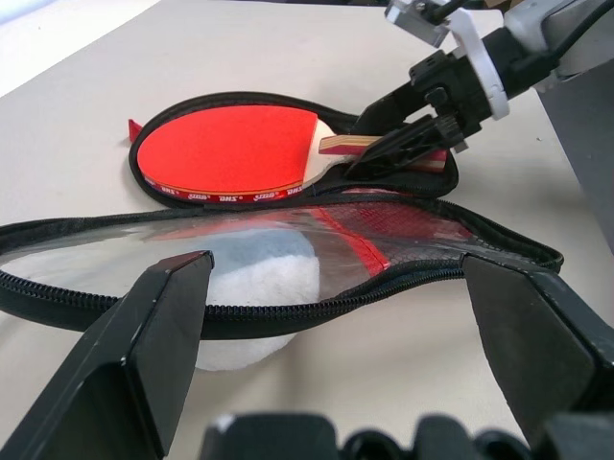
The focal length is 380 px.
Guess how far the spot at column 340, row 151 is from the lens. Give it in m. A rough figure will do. 0.29 m
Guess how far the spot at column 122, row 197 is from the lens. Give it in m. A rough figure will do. 0.31 m
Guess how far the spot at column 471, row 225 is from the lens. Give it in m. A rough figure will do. 0.23 m
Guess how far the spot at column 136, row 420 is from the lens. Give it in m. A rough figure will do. 0.06 m
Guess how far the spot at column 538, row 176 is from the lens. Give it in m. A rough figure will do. 0.30 m
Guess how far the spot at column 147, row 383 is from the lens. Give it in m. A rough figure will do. 0.06 m
